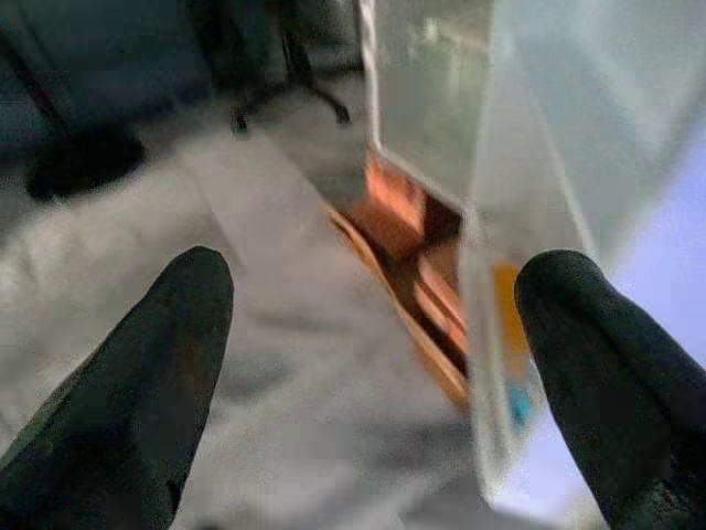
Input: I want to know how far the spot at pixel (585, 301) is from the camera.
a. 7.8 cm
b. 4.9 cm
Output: a. 7.8 cm
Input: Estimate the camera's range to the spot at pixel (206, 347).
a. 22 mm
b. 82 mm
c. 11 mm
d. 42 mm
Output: b. 82 mm
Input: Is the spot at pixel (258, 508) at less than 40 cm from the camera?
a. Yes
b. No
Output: b. No
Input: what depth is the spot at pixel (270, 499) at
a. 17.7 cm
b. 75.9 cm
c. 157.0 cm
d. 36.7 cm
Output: b. 75.9 cm
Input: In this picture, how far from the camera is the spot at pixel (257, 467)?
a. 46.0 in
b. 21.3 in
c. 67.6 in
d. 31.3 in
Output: d. 31.3 in
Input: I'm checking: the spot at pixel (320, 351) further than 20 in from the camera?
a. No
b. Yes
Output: b. Yes
